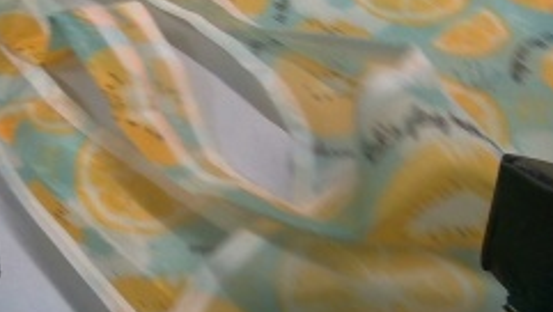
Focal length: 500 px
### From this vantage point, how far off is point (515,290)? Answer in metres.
The range from the camera to point (515,290) is 0.092 m.

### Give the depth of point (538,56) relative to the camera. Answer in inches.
The camera sees point (538,56) at a depth of 7.9 in.

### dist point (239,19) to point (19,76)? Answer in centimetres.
Straight-line distance, point (239,19) to point (19,76): 9.4 cm.

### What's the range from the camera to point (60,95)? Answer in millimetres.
In this image, the depth of point (60,95) is roughly 182 mm.

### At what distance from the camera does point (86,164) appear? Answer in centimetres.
Point (86,164) is at a depth of 17.4 cm.

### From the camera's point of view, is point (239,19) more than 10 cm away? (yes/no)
yes

